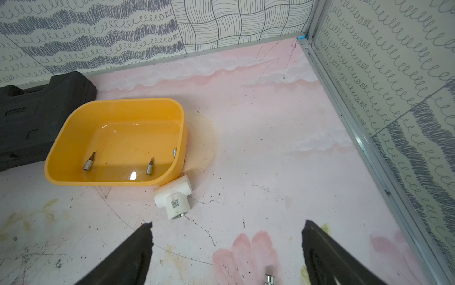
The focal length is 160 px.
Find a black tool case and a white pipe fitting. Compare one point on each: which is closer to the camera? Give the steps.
Black tool case: pixel (40, 120), depth ≈ 32.4 cm
White pipe fitting: pixel (171, 194), depth ≈ 27.0 cm
Depths: 27.0 < 32.4
Closer to the camera: white pipe fitting
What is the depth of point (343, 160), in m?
0.308
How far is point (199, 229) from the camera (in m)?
0.277
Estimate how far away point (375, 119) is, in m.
0.351
